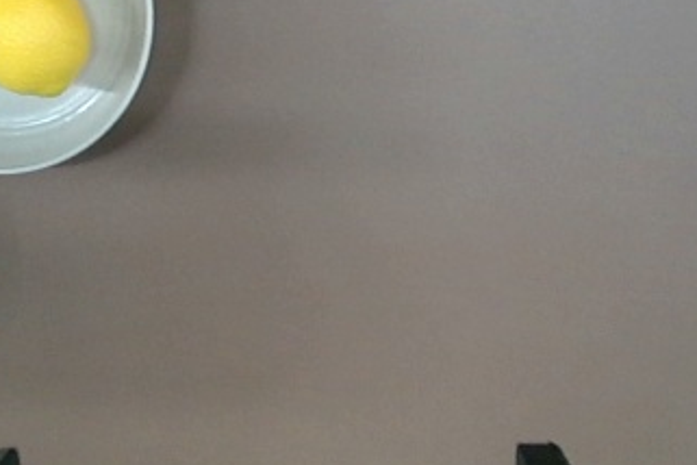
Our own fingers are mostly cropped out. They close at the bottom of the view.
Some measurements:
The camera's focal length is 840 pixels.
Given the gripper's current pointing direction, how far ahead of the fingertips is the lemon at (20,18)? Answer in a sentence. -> In the pointing direction, the distance still to close between the jaws and the lemon at (20,18) is 27.4 centimeters.
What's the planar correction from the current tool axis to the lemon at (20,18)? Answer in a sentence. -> Move the gripper 14.1 centimeters to the left and 9.6 centimeters up.
